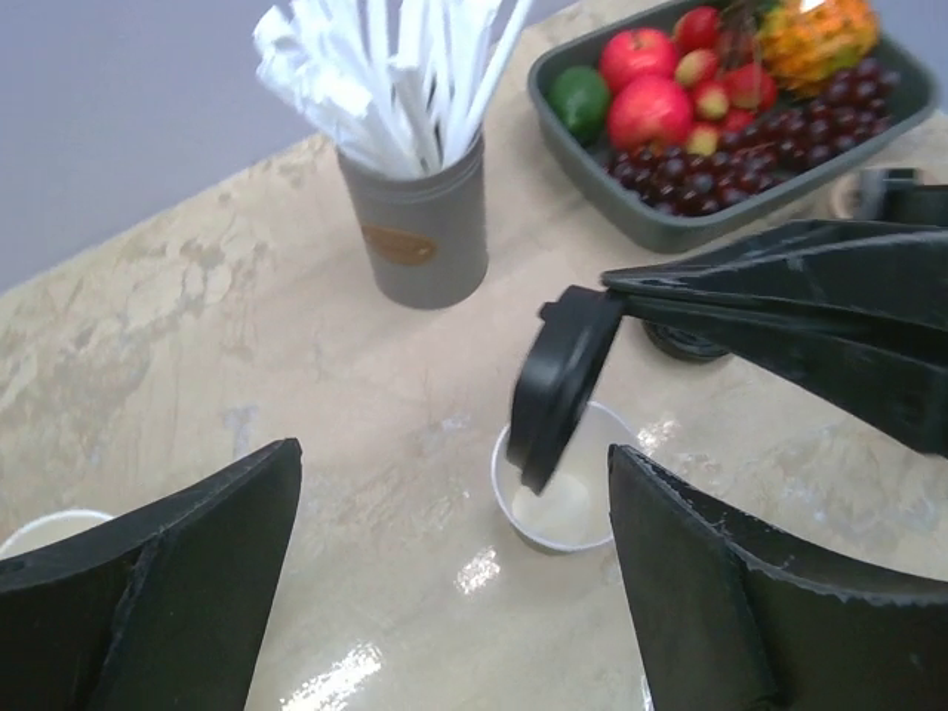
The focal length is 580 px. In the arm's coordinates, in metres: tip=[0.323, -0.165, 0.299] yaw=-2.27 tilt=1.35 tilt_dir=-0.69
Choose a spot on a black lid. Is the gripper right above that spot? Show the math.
Black lid: pixel (565, 362)
Where the gripper would land: (491, 597)
Offset right in the picture ≈ 0.035 m
Offset up in the picture ≈ 0.042 m
Picture right, in the arm's axes = (cos(yaw), sin(yaw)) = (cos(-2.27), sin(-2.27)) = (-0.644, -0.765)
Picture up, in the arm's axes = (-sin(yaw), cos(yaw)) = (0.765, -0.644)
Move = offset right × picture right + offset up × picture up = 0.035 × (-0.644, -0.765) + 0.042 × (0.765, -0.644) = (0.010, -0.054) m
Goal = tip + move = (0.323, -0.165) + (0.010, -0.054) = (0.333, -0.219) m
Length of the move = √(0.010² + (-0.054)²) = 0.055 m
Lined up (within 0.02 m)? 0.055 ≥ 0.02, so no
